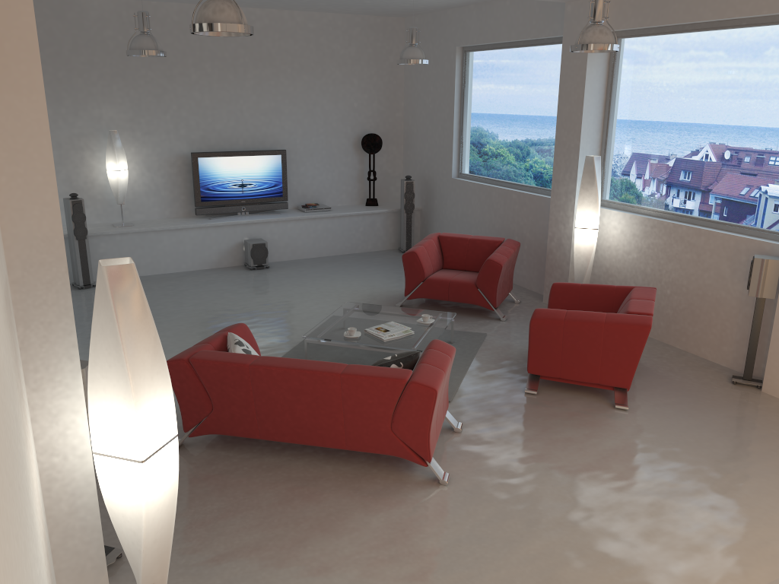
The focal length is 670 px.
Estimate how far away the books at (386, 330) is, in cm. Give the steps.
Opposite edges: (365, 329), (414, 333)
Actual span ~ 44.1 cm
Span in the image = sqrt((414 - 365)**2 + (333 - 329)**2) = 49 px
Distance from the camera = focal length * actual span / span in the image = 670 * 44.1 / 49 = 603.0 cm
